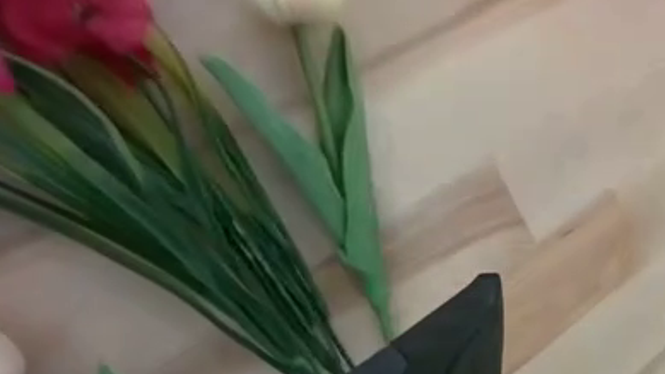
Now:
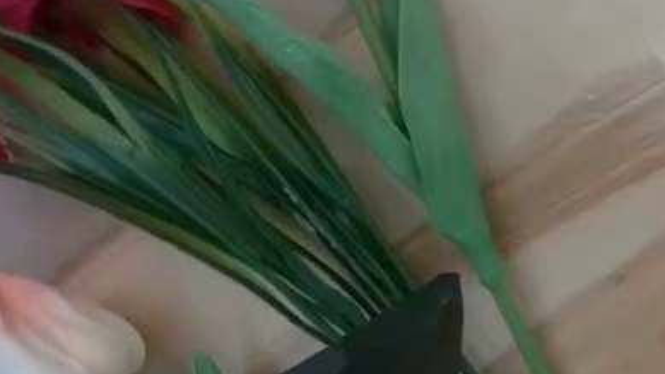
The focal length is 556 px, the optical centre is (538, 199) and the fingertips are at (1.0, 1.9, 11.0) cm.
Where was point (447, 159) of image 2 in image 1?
[364, 215]
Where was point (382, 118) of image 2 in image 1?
[327, 180]
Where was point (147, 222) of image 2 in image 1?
[94, 241]
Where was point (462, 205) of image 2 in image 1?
[368, 247]
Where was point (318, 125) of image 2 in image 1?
[263, 179]
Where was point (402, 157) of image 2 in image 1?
[336, 210]
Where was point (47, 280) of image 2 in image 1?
out of view
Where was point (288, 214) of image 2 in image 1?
[233, 243]
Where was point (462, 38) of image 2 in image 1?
[376, 134]
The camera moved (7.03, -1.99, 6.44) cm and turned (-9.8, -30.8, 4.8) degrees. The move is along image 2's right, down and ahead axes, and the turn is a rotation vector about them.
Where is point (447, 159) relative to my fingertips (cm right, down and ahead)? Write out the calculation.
In image 1: (364, 215)
Lens distortion: small
Without the rotation = (364, 215) rotated by (9.8, 30.8, -4.8) degrees = (669, 119)
Disparity in x = 669 − 447 = 222 px
Pixels from centre = 669 − 538 = 131 px
Depth = (focal length × move right − pixels from centre × move ahead) / disparity = (556 × 7.03 − 131 × 6.44) / 222 = (3908.68 − 843.64) / 222 = 3065.04 / 222 = 13.8 cm
Right of the camera = (x − centre x) × depth / focal length = (447 − 538) × 13.8 / 556 = -2.3 cm
Down from the camera = (y − centre y) × depth / focal length = (159 − 199) × 13.8 / 556 = -1.0 cm
From the fingertips = (right, down, depth) − fingertips = (-2.3, -1.0, 13.8) − (1.0, 1.9, 11.0) = (-3.3, -2.9, 2.8) cm
Between the fingers? no
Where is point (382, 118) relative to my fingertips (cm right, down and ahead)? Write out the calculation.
In image 1: (327, 180)
Lens distortion: small
Without the rotation = (327, 180) rotated by (9.8, 30.8, -4.8) degrees = (631, 89)
Disparity in x = 631 − 382 = 249 px
Pixels from centre = 631 − 538 = 93 px
Depth = (focal length × move right − pixels from centre × move ahead) / disparity = (556 × 7.03 − 93 × 6.44) / 249 = (3908.68 − 598.92) / 249 = 3309.76 / 249 = 13.3 cm
Right of the camera = (x − centre x) × depth / focal length = (382 − 538) × 13.3 / 556 = -3.7 cm
Down from the camera = (y − centre y) × depth / focal length = (118 − 199) × 13.3 / 556 = -1.9 cm
From the fingertips = (right, down, depth) − fingertips = (-3.7, -1.9, 13.3) − (1.0, 1.9, 11.0) = (-4.7, -3.8, 2.3) cm
Between the fingers? no
